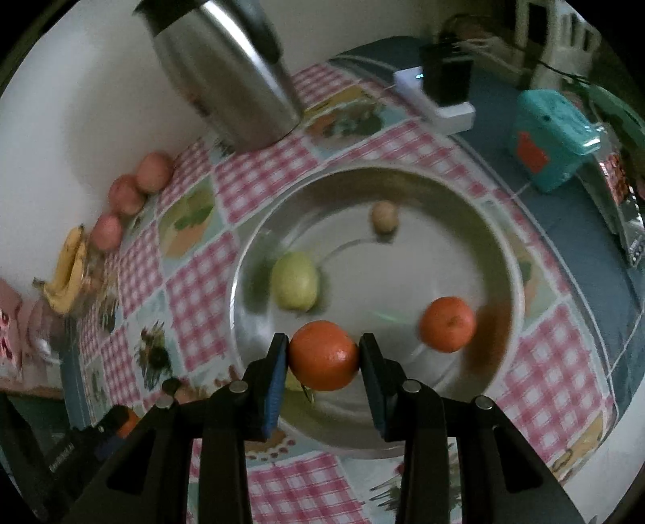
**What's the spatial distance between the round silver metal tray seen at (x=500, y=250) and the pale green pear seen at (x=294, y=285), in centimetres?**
Approximately 16cm.

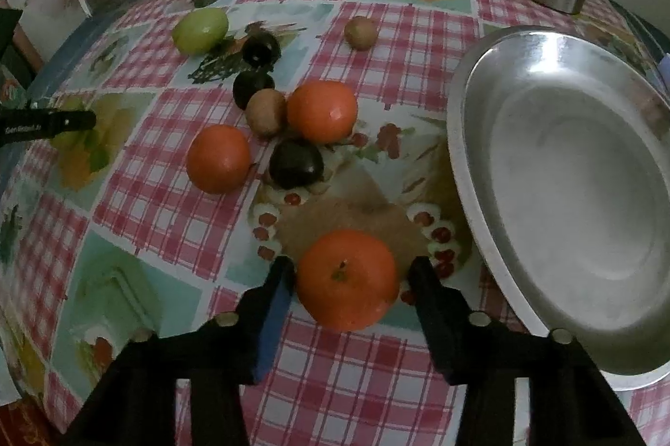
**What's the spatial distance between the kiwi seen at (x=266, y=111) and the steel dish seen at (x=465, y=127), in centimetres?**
Approximately 10cm.

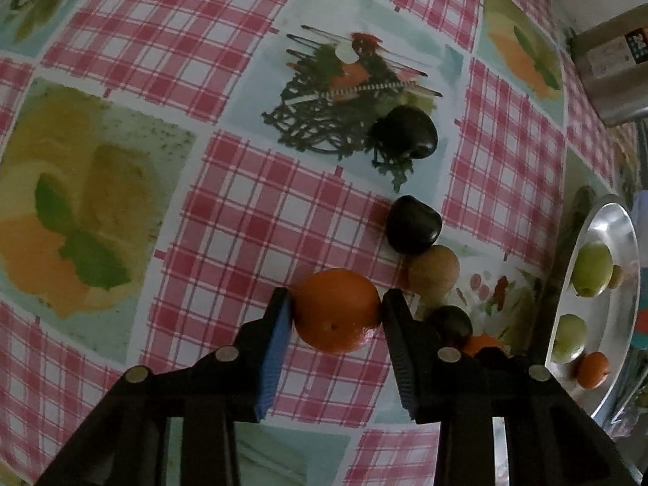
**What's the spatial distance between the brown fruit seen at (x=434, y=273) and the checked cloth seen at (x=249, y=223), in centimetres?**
Approximately 9cm.

